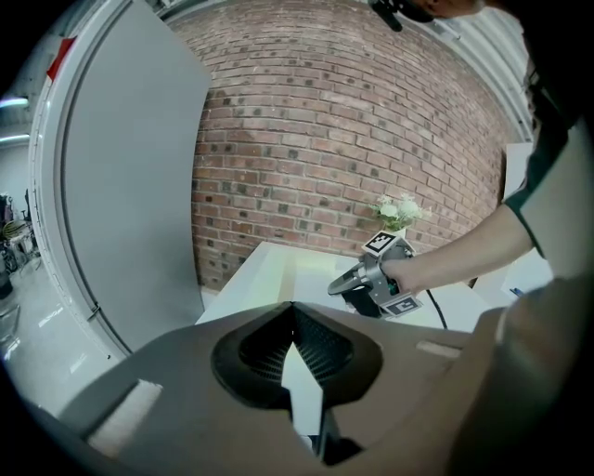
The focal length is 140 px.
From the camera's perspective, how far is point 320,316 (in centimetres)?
8.2

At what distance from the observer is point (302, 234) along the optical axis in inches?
25.44

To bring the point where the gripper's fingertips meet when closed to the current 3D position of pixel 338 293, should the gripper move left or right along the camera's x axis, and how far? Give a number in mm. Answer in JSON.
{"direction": "right", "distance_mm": 83}

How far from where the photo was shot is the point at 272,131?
0.512 m

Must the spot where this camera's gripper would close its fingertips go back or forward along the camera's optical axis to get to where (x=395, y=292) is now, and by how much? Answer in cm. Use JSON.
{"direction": "forward", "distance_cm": 10.5}

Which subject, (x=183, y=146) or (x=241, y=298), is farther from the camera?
(x=183, y=146)

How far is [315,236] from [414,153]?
645 mm

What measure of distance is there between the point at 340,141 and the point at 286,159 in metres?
0.242

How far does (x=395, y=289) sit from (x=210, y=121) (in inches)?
36.21

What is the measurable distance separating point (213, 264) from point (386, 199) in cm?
91.8

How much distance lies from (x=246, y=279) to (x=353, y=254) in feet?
1.694

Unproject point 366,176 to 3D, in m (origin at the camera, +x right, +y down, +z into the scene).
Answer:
(0.310, -0.267, 0.552)

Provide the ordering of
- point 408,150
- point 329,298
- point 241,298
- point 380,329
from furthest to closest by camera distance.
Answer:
1. point 408,150
2. point 329,298
3. point 241,298
4. point 380,329

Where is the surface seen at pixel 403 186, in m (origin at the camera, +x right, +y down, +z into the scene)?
(0.512, -0.240, 0.551)

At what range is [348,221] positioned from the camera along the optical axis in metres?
0.618

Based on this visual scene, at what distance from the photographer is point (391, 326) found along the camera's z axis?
0.061m

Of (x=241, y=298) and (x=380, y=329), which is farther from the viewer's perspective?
(x=241, y=298)

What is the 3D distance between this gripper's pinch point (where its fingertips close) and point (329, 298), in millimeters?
303

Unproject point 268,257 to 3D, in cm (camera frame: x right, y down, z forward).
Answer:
(-9.2, 6.9, 46.8)

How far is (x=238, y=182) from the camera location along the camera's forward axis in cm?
58.3

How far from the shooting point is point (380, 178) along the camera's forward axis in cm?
54.8

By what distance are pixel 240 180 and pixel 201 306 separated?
2.613ft

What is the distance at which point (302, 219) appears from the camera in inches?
24.60

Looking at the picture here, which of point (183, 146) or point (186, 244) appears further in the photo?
point (186, 244)

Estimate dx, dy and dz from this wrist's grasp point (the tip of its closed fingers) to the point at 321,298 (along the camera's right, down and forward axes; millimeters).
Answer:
(64, 122, 262)

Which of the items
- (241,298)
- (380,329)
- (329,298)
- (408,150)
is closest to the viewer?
(380,329)

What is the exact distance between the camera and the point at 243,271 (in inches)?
16.30
